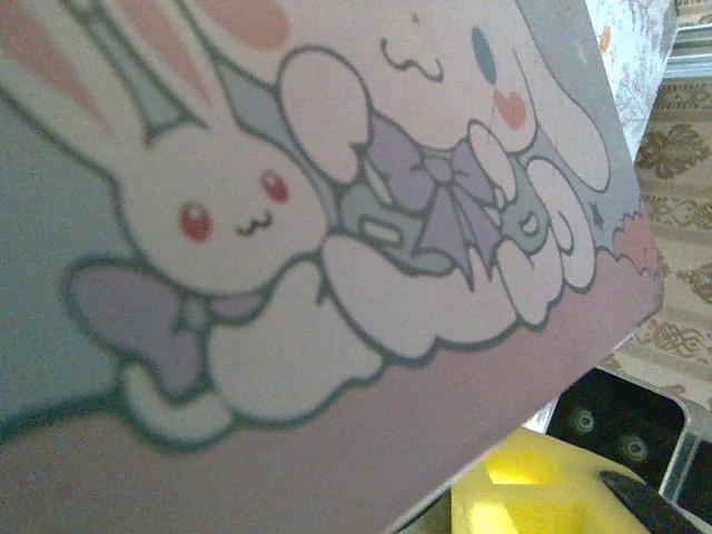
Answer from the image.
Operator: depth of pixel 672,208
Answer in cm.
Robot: 50.1 cm
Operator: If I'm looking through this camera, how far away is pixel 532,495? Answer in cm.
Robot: 5.9 cm
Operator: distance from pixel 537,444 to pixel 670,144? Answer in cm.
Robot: 59.0 cm
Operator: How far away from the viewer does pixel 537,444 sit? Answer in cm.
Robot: 7.1 cm
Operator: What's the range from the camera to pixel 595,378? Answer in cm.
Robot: 15.7 cm
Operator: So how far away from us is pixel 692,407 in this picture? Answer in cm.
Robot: 13.6 cm
